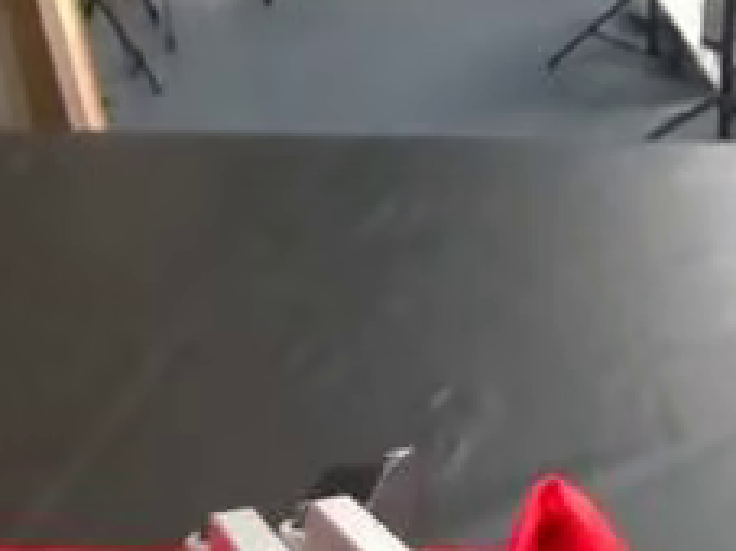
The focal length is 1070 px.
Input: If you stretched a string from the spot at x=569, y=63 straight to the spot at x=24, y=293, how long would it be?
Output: 3191mm
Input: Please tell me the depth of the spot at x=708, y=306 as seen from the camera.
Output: 408mm
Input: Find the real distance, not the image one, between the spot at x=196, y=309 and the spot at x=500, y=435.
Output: 156mm
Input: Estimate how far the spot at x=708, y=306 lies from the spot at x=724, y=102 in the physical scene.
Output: 1933mm
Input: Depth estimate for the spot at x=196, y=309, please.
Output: 455mm
